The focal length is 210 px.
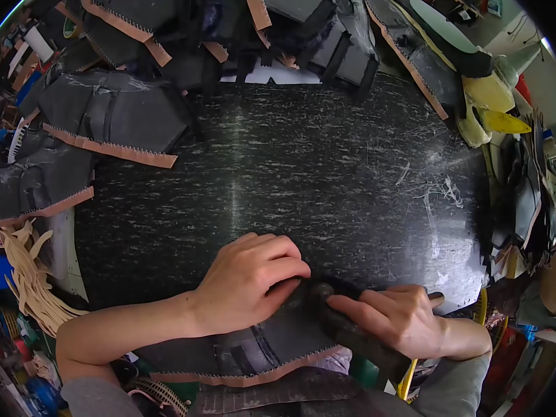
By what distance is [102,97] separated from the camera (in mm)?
181

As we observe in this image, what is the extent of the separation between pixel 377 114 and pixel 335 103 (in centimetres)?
6.5

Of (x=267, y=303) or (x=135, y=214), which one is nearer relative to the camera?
(x=267, y=303)

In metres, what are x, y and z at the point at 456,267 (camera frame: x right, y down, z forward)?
(0.299, 0.094, 0.253)

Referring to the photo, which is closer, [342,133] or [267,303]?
[267,303]

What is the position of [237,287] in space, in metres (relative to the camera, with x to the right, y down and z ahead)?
(-0.032, 0.065, 0.165)

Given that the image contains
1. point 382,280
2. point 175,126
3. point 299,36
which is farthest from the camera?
point 382,280

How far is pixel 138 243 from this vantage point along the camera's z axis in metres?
0.231

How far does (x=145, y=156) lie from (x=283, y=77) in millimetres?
210

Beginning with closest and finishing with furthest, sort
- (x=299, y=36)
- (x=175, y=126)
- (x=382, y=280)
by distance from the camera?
(x=299, y=36), (x=175, y=126), (x=382, y=280)

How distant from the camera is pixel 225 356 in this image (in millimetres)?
191

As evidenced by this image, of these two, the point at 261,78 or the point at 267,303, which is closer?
the point at 267,303

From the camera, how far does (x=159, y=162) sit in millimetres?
231

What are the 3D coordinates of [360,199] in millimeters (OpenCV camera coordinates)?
(101, -11, 249)

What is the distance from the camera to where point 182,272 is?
0.232 metres

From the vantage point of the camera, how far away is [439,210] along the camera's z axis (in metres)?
0.256

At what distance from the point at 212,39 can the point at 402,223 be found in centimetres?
32.4

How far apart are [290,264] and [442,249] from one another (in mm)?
251

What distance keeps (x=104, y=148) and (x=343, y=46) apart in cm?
35.3

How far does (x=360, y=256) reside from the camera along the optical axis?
0.804 feet

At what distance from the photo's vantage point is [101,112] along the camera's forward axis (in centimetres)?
18.5

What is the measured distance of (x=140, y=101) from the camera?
8.25 inches

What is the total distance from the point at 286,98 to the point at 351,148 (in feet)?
0.344
